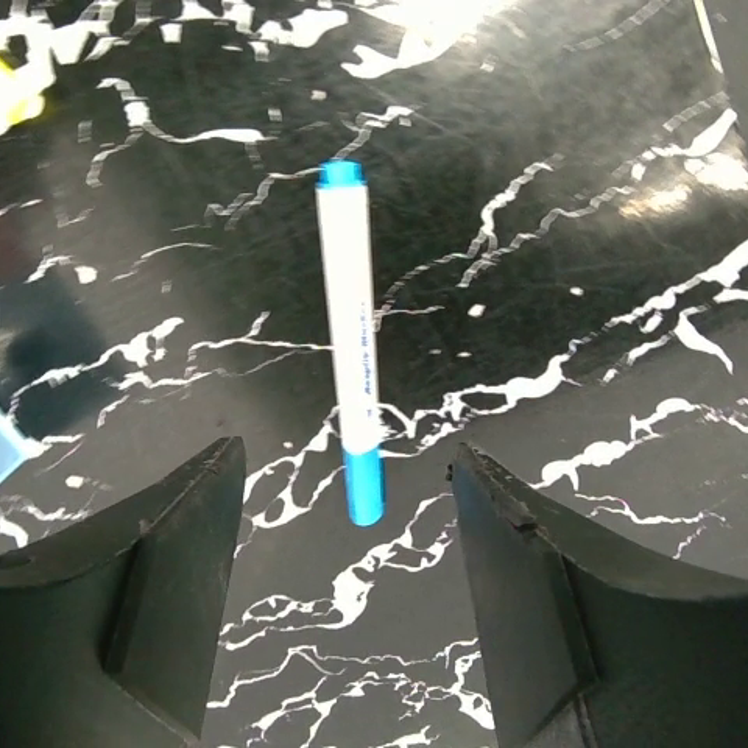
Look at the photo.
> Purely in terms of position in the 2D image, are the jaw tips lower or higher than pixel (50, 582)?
Higher
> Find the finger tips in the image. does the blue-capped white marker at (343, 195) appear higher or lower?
Higher
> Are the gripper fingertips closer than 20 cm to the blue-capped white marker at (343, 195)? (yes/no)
Yes
